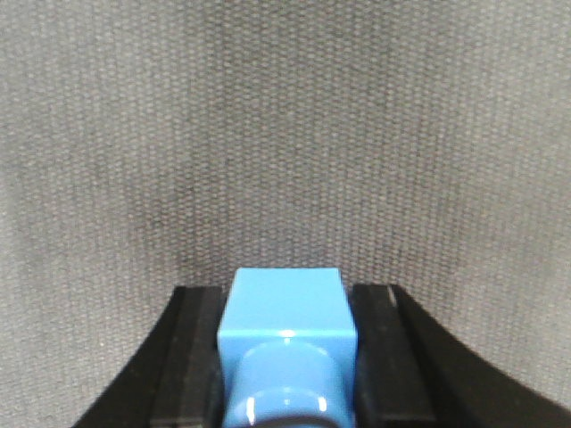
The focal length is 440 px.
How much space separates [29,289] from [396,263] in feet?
0.347

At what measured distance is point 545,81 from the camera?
0.115 m

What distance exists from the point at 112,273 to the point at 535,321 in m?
0.124

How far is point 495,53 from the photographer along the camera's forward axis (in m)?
0.114

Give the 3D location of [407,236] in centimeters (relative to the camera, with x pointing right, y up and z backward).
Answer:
(3.5, -1.1, -12.6)

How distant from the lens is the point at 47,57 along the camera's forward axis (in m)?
0.113

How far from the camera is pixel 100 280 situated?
12.7cm

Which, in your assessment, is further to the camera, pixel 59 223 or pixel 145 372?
pixel 59 223

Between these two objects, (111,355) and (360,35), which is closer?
(360,35)

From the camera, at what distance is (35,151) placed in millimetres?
119

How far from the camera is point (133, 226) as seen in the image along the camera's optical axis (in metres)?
0.123

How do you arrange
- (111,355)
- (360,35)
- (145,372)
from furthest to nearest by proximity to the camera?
(111,355) → (360,35) → (145,372)

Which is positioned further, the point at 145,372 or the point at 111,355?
the point at 111,355

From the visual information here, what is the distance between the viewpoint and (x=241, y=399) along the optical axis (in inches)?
3.09

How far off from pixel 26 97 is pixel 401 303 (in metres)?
0.106

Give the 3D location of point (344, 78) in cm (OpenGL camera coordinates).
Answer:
(1.6, 3.2, -11.5)

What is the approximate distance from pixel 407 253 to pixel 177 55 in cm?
8.3

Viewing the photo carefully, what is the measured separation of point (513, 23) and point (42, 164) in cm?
12.7

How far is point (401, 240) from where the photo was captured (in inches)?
4.96

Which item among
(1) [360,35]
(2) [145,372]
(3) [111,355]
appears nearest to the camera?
(2) [145,372]

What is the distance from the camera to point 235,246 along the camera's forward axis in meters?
0.127

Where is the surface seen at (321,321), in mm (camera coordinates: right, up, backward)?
(8, -25, -91)
